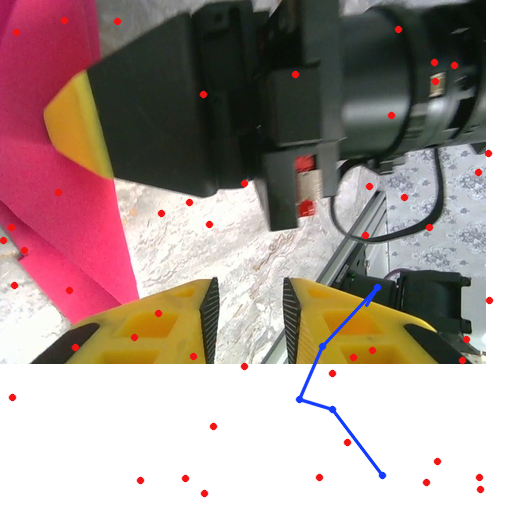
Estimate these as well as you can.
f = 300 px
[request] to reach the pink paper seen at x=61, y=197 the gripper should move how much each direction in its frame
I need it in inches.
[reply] 3.1 left, then 0.5 up, then 1.5 forward
